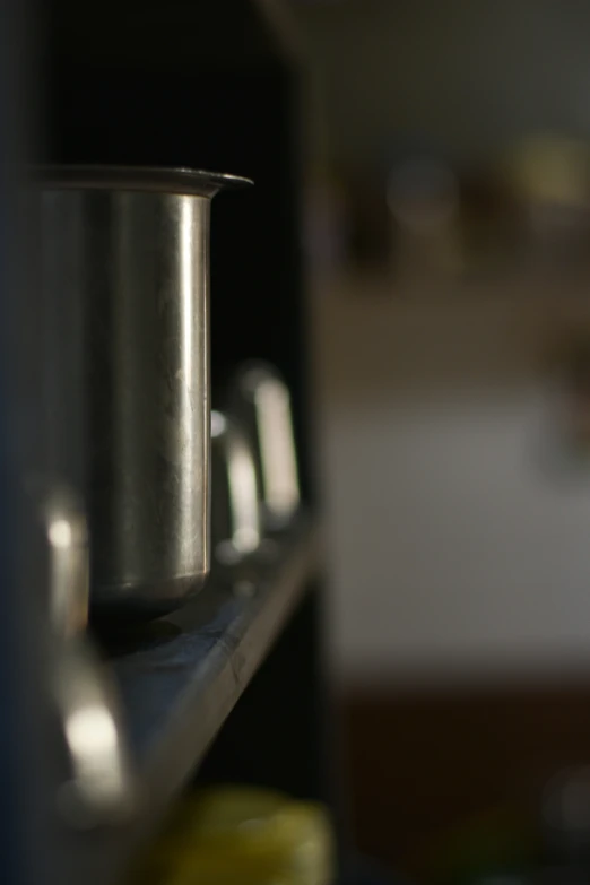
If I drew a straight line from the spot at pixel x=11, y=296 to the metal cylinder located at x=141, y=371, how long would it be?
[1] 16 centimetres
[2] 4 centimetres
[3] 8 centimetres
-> [1] 16 centimetres
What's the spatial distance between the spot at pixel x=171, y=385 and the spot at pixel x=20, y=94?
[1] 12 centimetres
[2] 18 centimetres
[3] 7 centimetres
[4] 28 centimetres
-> [2] 18 centimetres
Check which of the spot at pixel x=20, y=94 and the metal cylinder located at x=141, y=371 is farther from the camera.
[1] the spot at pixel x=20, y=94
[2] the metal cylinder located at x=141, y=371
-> [2] the metal cylinder located at x=141, y=371
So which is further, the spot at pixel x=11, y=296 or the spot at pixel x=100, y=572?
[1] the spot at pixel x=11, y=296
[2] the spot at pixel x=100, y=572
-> [2] the spot at pixel x=100, y=572
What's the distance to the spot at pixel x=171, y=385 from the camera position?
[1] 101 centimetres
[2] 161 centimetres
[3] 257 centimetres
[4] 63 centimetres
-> [4] 63 centimetres
